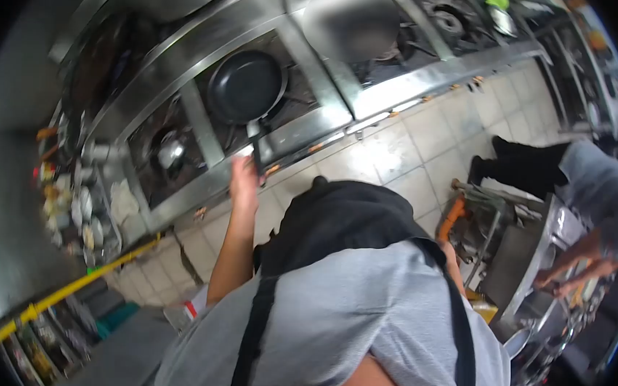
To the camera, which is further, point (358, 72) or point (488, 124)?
point (488, 124)

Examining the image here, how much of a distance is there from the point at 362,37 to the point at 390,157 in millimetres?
847

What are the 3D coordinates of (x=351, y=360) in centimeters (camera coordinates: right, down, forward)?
(3.1, 11.9, 12.5)

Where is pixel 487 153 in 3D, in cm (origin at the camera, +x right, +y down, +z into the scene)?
(124.1, -28.6, 117.7)

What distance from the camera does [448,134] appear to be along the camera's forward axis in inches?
47.00

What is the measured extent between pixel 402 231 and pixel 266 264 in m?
0.17

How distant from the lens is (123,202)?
1.960 feet

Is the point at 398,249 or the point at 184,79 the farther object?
the point at 184,79

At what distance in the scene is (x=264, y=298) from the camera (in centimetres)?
19.9

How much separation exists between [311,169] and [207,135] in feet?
2.55

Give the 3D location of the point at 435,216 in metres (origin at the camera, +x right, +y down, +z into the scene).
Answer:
(0.813, 0.142, 1.265)

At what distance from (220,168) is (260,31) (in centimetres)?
43.1

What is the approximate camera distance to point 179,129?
641 mm

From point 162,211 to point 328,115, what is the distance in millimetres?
617

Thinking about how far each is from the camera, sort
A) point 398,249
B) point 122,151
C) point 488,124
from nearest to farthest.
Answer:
point 398,249
point 122,151
point 488,124

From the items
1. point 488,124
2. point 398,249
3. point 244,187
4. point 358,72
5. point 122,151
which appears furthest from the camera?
point 488,124

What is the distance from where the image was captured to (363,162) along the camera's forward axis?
1274mm

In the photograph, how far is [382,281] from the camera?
0.727ft

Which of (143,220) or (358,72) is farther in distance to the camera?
(143,220)

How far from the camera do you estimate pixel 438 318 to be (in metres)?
0.17

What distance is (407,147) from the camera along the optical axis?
1241 mm

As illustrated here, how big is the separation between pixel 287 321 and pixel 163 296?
6.589 feet

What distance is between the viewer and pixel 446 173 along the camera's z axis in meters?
1.24
